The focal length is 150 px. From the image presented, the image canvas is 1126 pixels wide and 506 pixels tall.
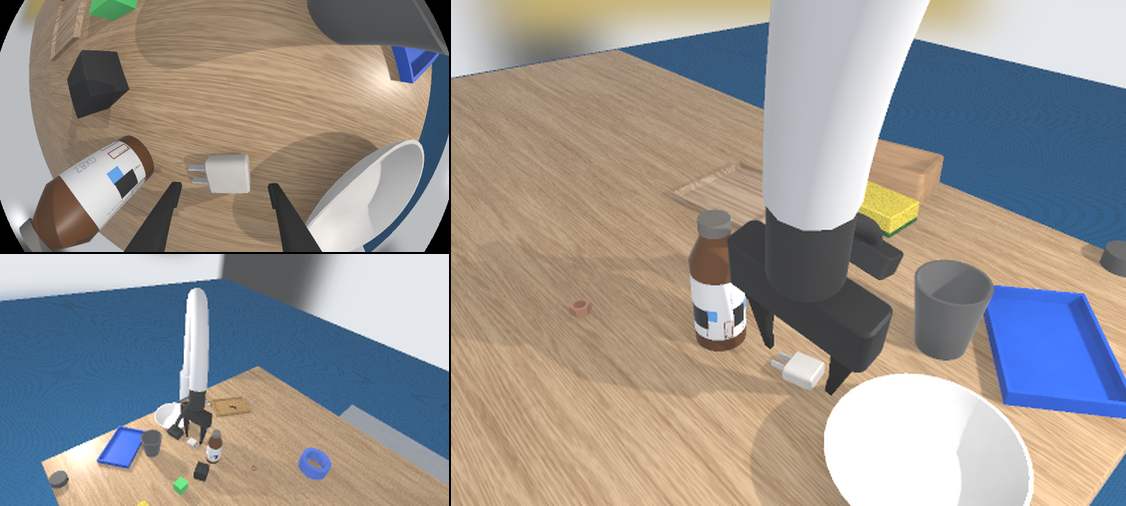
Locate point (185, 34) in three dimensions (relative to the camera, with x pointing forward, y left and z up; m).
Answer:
(0.089, 0.028, 0.065)

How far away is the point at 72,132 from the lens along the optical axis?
16.2cm

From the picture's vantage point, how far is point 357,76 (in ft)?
0.238

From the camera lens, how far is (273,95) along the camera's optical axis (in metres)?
0.091

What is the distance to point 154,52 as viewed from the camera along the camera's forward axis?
9.6 cm

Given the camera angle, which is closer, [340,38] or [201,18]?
[340,38]

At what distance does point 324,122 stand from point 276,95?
0.135ft

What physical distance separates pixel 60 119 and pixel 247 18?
373mm

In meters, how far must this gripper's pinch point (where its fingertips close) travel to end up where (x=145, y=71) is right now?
0.110

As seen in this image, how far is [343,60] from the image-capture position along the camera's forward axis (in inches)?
2.85

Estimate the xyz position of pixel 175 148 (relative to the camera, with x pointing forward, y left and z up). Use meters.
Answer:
(0.119, 0.042, -0.019)

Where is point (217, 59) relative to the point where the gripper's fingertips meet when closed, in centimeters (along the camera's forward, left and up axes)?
(-1.2, 0.5, 8.9)

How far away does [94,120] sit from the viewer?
135 millimetres

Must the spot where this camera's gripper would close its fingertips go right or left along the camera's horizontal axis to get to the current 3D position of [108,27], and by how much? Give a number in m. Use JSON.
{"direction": "left", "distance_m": 0.124}

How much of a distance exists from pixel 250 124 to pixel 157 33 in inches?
3.95

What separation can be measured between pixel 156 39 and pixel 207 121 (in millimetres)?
77

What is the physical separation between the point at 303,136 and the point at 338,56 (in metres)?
0.065

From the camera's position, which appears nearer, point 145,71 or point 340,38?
point 340,38

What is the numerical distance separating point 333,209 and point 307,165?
0.074 m

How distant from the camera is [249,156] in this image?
108 millimetres

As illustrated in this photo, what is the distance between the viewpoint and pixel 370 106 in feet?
0.249

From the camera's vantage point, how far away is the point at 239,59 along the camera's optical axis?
88 millimetres

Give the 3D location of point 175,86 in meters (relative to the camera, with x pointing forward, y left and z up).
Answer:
(0.102, 0.037, 0.030)
